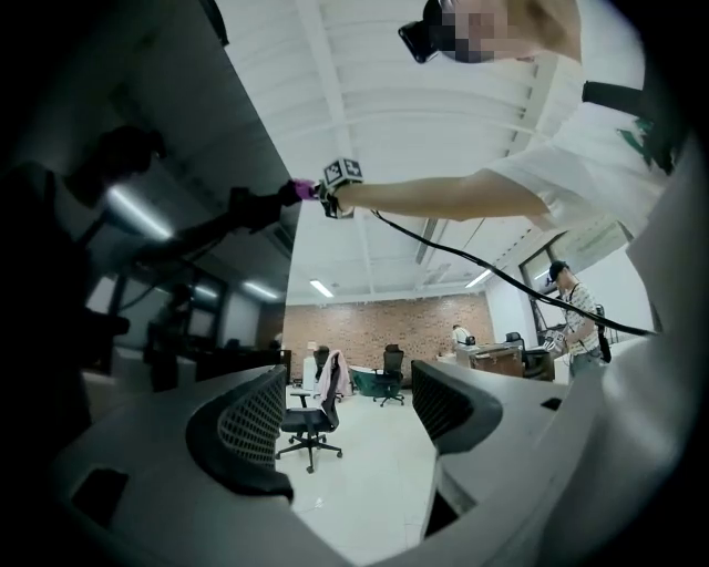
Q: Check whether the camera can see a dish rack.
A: no
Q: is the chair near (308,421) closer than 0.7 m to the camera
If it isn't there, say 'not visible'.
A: no
